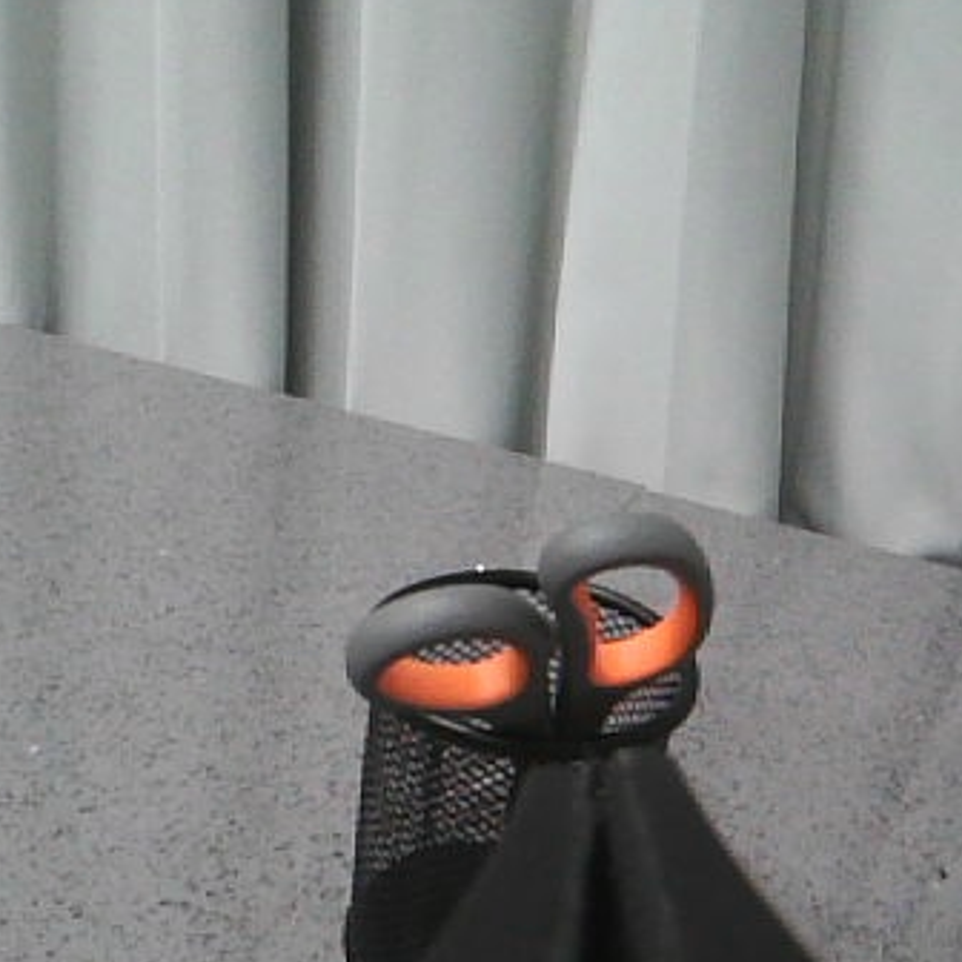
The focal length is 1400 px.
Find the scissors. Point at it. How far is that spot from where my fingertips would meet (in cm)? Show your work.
Where the fingertips would meet: pixel (615, 863), depth ≈ 11.7 cm
Scissors: pixel (548, 668), depth ≈ 32.1 cm
Ahead = object depth - fingertip depth = 32.1 - 11.7 = 20.4 cm
Right of the fingertips ≈ -1.4 cm
Down from the fingertips ≈ 1.1 cm
Total distance = √(ahead² + right² + down²) = √(20.4² + (-1.4)² + 1.1²) = 20.5 cm
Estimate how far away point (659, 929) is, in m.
0.09
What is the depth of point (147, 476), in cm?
65.7
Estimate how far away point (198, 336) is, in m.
0.79
